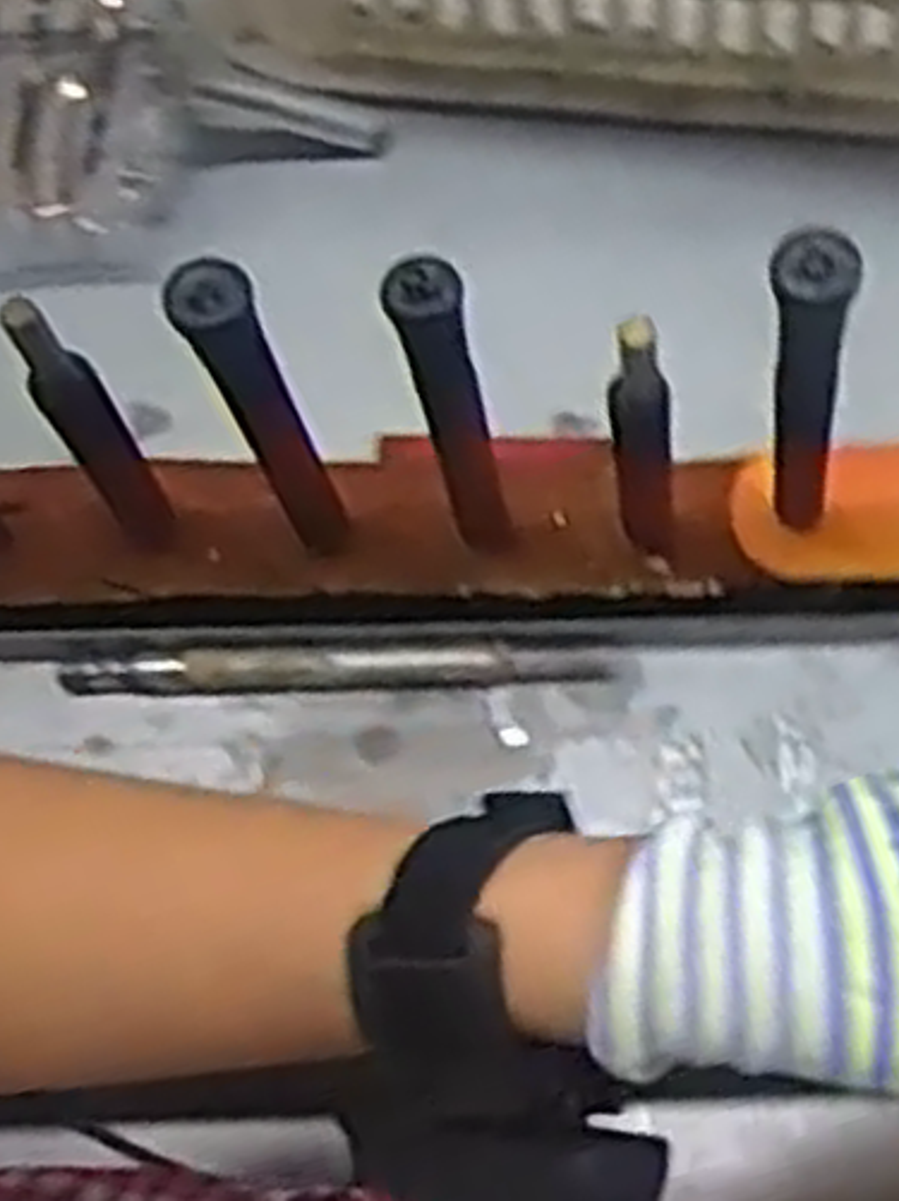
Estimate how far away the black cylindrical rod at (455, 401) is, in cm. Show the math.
Opposite edges: (412, 255), (509, 546)
True span parallel to the image plane ≈ 8.6 cm
Apparent span = sqrt((509 - 412)^2 + (546 - 255)^2) = 307 px
Focal length ≈ 1760 px
Distance = focal length * true span / apparent span = 1760 * 8.6 / 307 = 49.3 cm
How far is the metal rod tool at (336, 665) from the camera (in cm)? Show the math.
Opposite edges: (57, 676), (618, 662)
True span parallel to the image plane ≈ 17.9 cm
Apparent span = sqrt((618 - 57)^2 + (676 - 662)^2) = 561 px
Distance = focal length * true span / apparent span = 1760 * 17.9 / 561 = 56.2 cm
